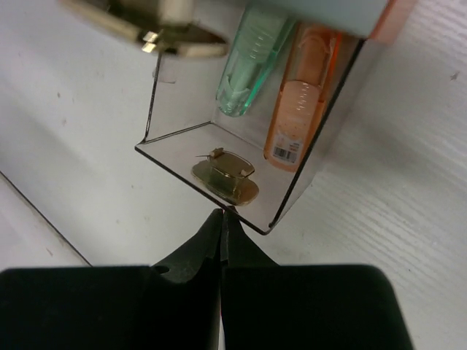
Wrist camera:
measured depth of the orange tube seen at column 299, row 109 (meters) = 0.15
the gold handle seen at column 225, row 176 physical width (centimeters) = 4
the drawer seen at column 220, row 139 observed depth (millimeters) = 192
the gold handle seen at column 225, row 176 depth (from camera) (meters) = 0.15
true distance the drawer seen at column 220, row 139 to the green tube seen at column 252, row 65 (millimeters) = 53
